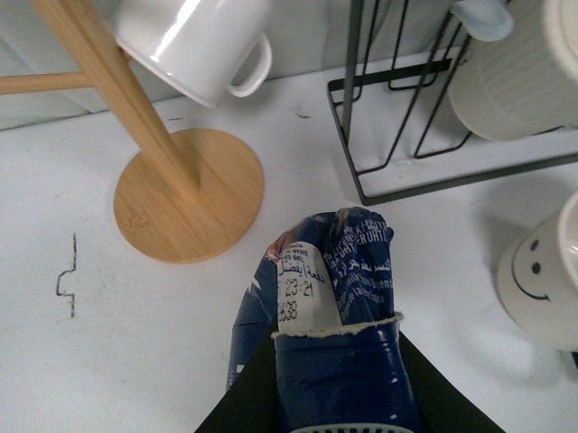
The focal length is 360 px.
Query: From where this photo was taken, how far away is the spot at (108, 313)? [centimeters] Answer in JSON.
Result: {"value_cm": 27.6}
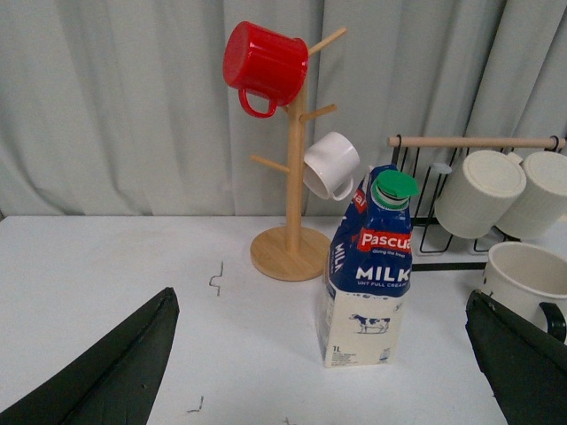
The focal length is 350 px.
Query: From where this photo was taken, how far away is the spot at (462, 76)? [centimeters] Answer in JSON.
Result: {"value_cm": 49.4}
